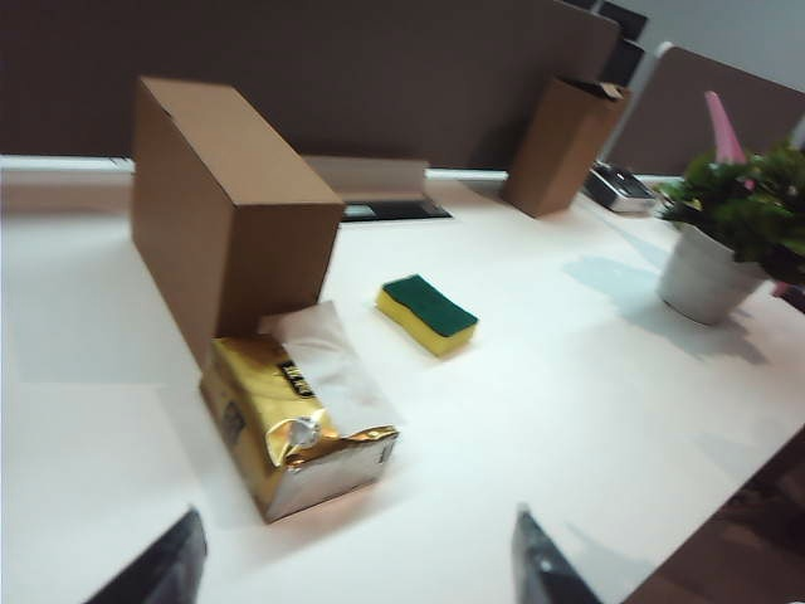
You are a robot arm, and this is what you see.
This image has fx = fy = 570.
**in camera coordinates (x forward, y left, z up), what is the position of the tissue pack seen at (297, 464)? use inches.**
(14.9, 3.0, -4.2)

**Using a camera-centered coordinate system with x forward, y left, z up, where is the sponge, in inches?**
(24.4, -1.0, -0.9)

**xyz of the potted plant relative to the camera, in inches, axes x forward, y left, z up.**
(31.3, -17.7, 5.4)

